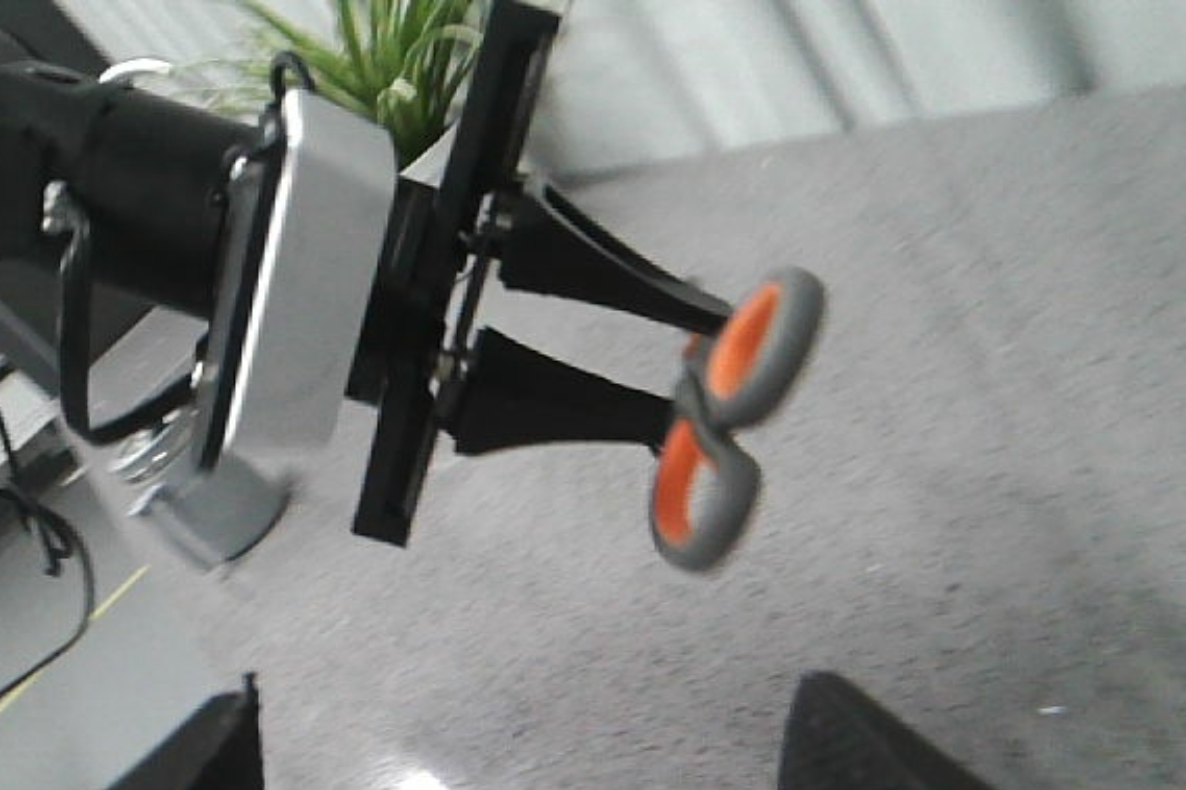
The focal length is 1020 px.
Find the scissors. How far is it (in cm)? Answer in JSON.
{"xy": [738, 376], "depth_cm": 20.8}
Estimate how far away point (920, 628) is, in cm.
40.5
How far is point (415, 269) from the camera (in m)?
0.270
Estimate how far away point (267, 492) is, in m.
0.897
